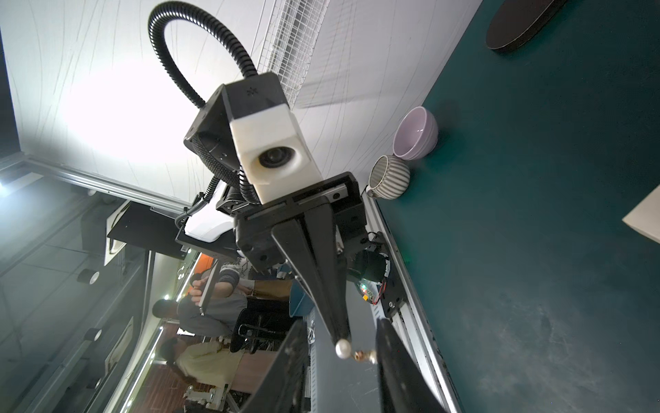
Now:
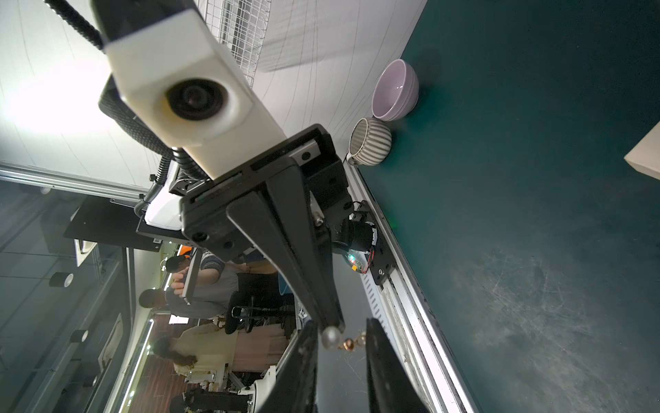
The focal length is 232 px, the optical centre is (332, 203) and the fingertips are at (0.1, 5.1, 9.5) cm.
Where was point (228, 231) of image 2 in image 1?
[268, 247]
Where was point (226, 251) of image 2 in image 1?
[260, 262]
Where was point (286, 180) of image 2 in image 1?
[320, 214]
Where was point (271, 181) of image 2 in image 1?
[308, 213]
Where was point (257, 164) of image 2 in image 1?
[298, 197]
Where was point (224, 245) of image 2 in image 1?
[260, 258]
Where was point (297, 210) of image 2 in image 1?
[325, 238]
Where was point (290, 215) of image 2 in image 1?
[320, 241]
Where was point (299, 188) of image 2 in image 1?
[329, 222]
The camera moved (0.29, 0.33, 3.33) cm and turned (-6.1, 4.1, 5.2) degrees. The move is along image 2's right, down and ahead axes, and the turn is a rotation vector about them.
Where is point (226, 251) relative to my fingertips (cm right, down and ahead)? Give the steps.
Match in image 1: (260, 262)
Lens distortion: small
Without the rotation = (260, 262) rotated by (6.1, -4.1, -5.2) degrees = (248, 244)
Disparity in x = 248 - 226 = 22 px
Pixels from centre = 248 - 332 = -84 px
Depth = (focal length * move right - pixels from centre * move ahead) / disparity = (232 * 0.29 - (-84) * 3.33) / 22 = (67.28 - (-279.72)) / 22 = 347 / 22 = 15.8 cm
Right of the camera ~ -7.3 cm
Down from the camera ~ 3.1 cm
Offset = (right, down, depth) - fingertips = (-7.3, 3.1, 15.8) - (0.1, 5.1, 9.5) = (-7.4, -2.0, 6.3) cm
Would closing now pinch that exact spot? no
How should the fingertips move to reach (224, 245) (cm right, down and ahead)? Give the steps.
Match in image 1: (260, 258)
Lens distortion: small
Without the rotation = (260, 258) rotated by (6.1, -4.1, -5.2) degrees = (247, 241)
Disparity in x = 247 - 224 = 23 px
Pixels from centre = 247 - 332 = -85 px
Depth = (focal length * move right - pixels from centre * move ahead) / disparity = (232 * 0.29 - (-85) * 3.33) / 23 = (67.28 - (-283.05)) / 23 = 350.33 / 23 = 15.2 cm
Right of the camera ~ -7.2 cm
Down from the camera ~ 2.6 cm
Offset = (right, down, depth) - fingertips = (-7.2, 2.6, 15.2) - (0.1, 5.1, 9.5) = (-7.3, -2.5, 5.7) cm
Would closing now pinch that exact spot? no
